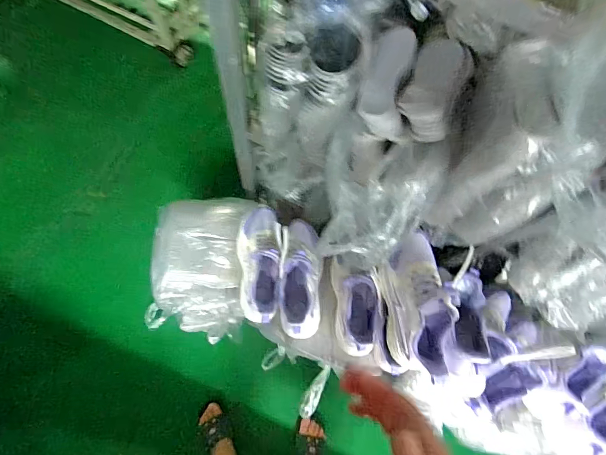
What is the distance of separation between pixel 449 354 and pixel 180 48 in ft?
4.567

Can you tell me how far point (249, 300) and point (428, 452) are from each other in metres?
0.570

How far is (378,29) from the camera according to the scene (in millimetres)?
646

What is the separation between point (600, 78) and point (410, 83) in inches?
14.89

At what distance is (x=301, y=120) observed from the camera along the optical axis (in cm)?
63.5

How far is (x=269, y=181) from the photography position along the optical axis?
2.961 feet

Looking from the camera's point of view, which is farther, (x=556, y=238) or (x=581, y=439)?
(x=581, y=439)

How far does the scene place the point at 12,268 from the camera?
52.98 inches

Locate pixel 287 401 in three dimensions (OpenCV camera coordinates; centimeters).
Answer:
(-5.4, 56.9, 114.4)

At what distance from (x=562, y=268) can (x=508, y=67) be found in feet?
1.070

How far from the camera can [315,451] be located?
3.530 feet

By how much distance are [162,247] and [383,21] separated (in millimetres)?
699

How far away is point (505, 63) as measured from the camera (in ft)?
1.592

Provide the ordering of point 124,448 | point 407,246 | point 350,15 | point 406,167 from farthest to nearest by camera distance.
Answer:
point 124,448 → point 407,246 → point 406,167 → point 350,15

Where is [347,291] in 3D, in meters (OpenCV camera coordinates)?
(0.095, 0.139, 0.762)

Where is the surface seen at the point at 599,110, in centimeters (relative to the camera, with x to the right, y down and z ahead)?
(21.5, -8.5, 26.6)

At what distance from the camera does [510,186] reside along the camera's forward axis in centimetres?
49.9

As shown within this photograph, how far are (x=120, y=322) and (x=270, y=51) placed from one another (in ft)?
5.136

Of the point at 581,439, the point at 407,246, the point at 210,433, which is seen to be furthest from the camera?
the point at 210,433

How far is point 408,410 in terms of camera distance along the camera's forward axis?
26.2cm

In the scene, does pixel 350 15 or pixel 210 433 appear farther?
pixel 210 433

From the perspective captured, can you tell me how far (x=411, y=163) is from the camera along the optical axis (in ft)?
1.927
